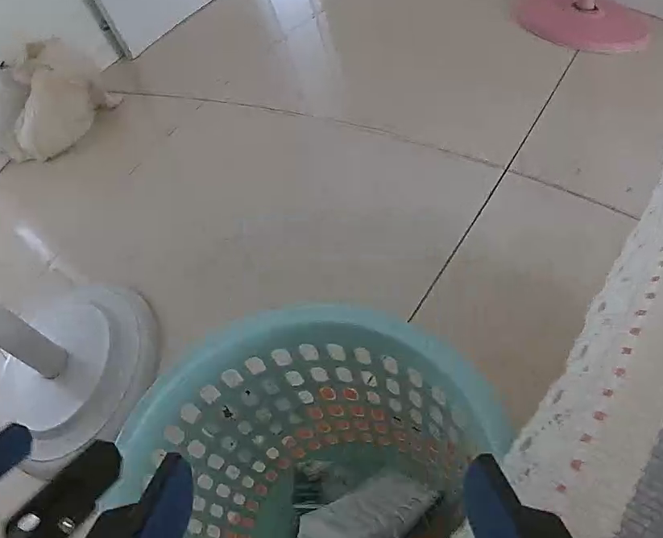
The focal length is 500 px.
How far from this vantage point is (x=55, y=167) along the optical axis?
4.241ft

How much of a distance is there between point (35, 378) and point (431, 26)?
4.079ft

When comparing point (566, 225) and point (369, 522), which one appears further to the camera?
point (566, 225)

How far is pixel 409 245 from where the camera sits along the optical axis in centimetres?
77.8

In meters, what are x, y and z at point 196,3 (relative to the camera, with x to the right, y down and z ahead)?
(-0.529, -1.079, 1.740)

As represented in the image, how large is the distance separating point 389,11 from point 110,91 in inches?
36.51

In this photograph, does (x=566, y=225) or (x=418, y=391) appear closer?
(x=418, y=391)

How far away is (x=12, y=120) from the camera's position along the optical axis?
1394 mm

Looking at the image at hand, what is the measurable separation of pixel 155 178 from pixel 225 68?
0.453 meters

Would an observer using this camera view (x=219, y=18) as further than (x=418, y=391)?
Yes

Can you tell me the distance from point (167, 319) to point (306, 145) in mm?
445

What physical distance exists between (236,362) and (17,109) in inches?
62.08

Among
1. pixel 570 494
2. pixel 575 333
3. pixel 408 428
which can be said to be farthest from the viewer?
pixel 575 333

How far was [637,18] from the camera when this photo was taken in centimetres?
105.0

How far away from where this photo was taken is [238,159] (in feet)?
3.379

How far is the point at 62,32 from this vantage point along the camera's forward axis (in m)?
1.389

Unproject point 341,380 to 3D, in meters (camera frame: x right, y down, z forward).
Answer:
(0.008, 0.085, 0.373)

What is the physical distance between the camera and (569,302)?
64.8cm

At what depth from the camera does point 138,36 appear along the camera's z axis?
5.261 feet

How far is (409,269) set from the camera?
0.749 metres

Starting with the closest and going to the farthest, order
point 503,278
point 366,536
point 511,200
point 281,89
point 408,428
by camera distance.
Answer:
1. point 366,536
2. point 408,428
3. point 503,278
4. point 511,200
5. point 281,89

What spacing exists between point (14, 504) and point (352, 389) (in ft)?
2.335

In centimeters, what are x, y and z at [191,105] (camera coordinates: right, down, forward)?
(-36.8, -44.3, 124.4)
